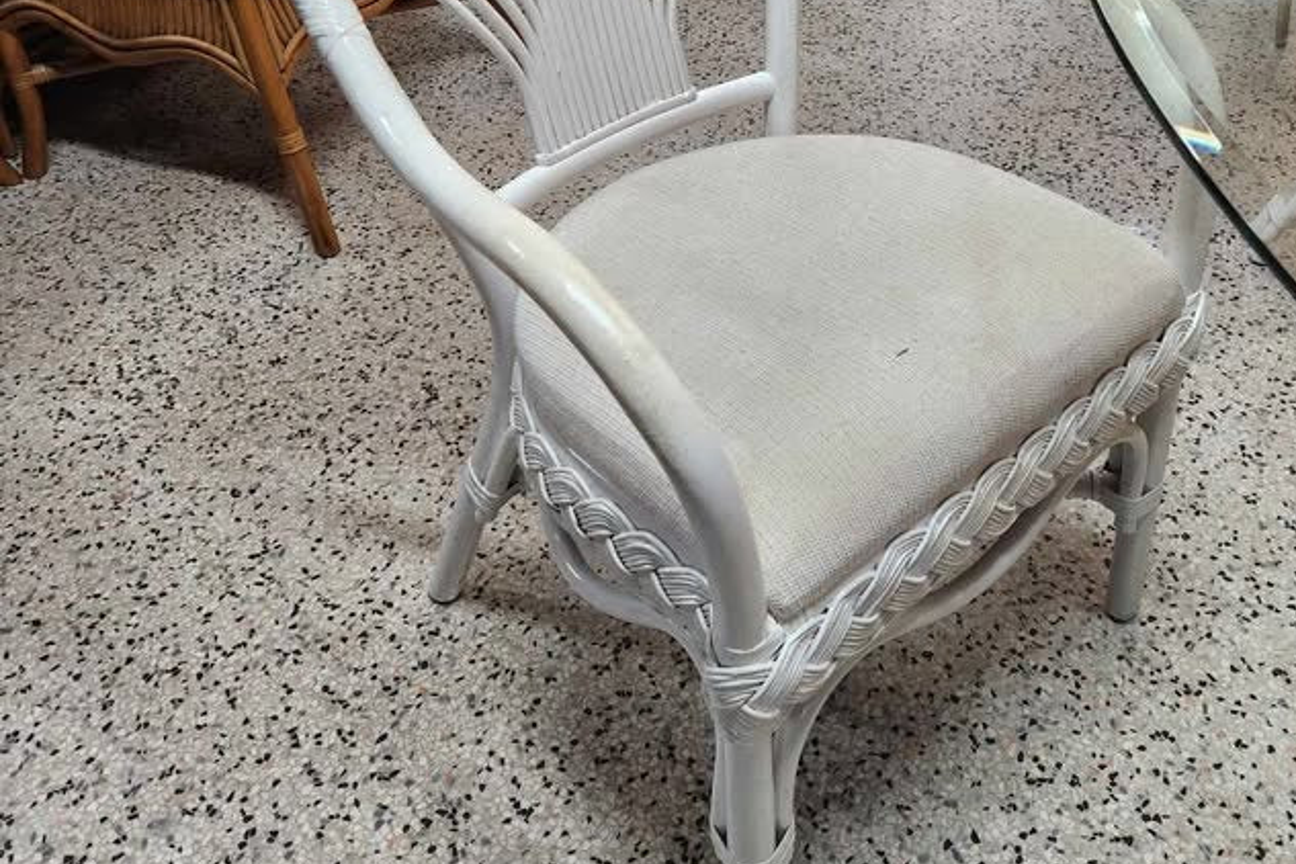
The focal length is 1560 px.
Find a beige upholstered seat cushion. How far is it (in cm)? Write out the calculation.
Location: (842, 332)
Edges: (523, 369), (1180, 289)
Apparent size = sqrt((1180 - 523)^2 + (369 - 289)^2) = 662 px
Physical size ≈ 48.7 cm
Distance from the camera = focal length * physical size / apparent size = 1560 * 48.7 / 662 = 114.8 cm
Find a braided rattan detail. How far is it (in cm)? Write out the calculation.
Location: (899, 557)
Edges: (648, 600), (1188, 361)
Apparent size = sqrt((1188 - 648)^2 + (600 - 361)^2) = 591 px
Physical size ≈ 40.7 cm
Distance from the camera = focal length * physical size / apparent size = 1560 * 40.7 / 591 = 107.4 cm
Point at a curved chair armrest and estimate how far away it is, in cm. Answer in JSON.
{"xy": [555, 299], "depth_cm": 92.4}
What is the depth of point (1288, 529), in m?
1.59
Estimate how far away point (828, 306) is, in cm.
115.7
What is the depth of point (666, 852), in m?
1.31
